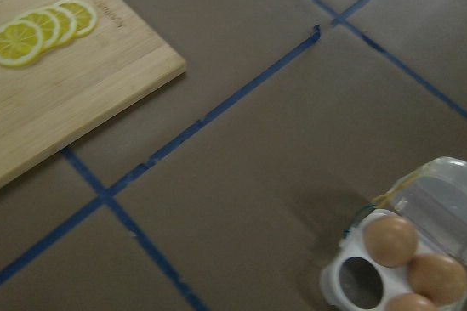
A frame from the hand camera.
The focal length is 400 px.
> width of the egg at pixel (390, 236) in cm? Number only.
4.7
